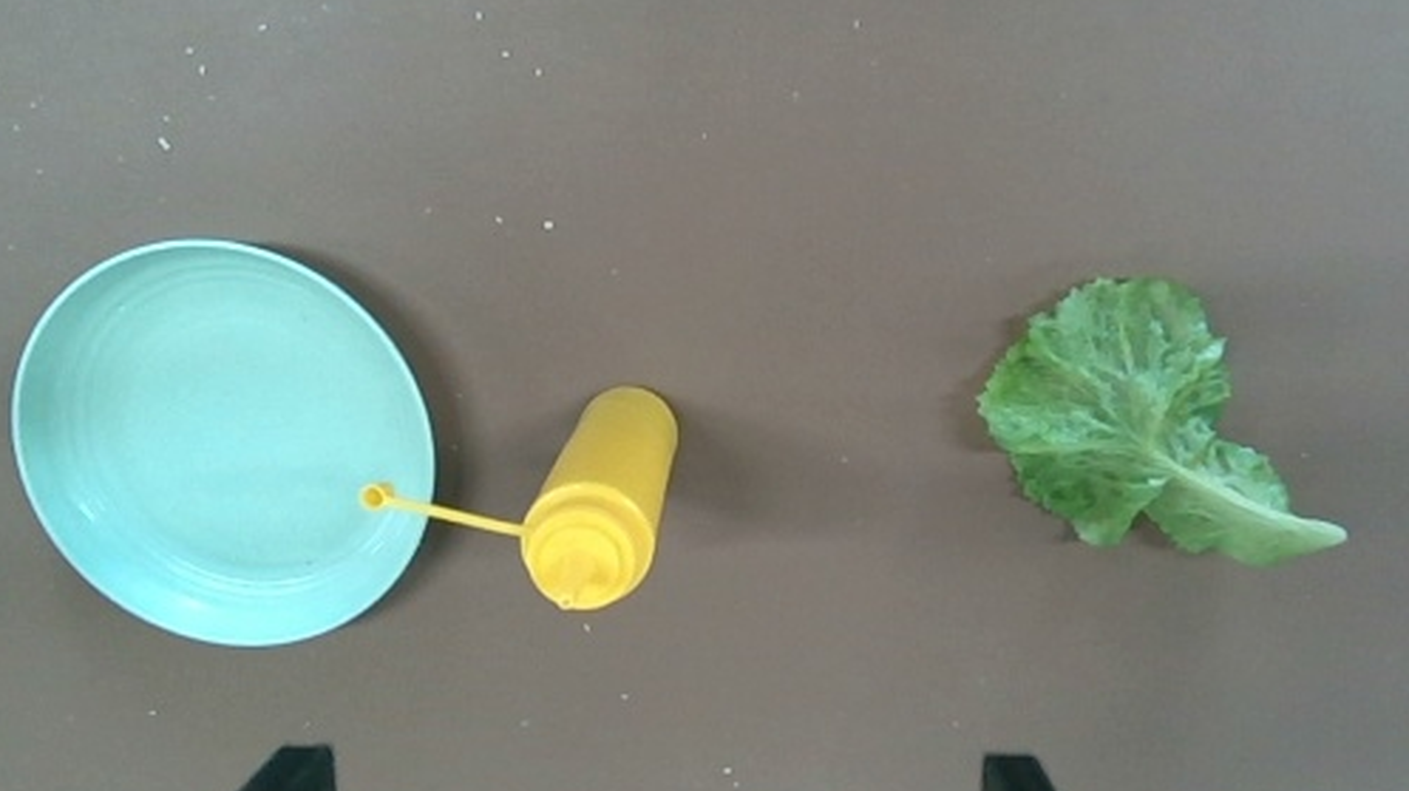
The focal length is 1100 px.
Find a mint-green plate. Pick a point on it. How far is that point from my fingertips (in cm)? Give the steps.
Where the fingertips would meet: pixel (668, 778), depth ≈ 16.4 cm
Mint-green plate: pixel (208, 409), depth ≈ 52.5 cm
Forward = object depth - fingertip depth = 52.5 - 16.4 = 36.1 cm
Right of the fingertips ≈ -24.5 cm
Down from the fingertips ≈ -4.5 cm
Total distance = √(forward² + right² + down²) = √(36.1² + (-24.5)² + (-4.5)²) = 43.9 cm
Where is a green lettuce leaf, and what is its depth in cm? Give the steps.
Pixel: (1104, 404)
Opposite edges: (1056, 308), (1207, 548)
Apparent span = √((1207 - 1056)² + (548 - 308)²) = 284 px
Real span ≈ 13.5 cm
Depth = focal length × real span / apparent span = 1100 × 13.5 / 284 = 52.3 cm
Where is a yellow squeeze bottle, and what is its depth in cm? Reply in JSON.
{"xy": [593, 523], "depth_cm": 37.6}
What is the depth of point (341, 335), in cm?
51.0
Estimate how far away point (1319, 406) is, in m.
0.514
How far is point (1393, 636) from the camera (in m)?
0.541
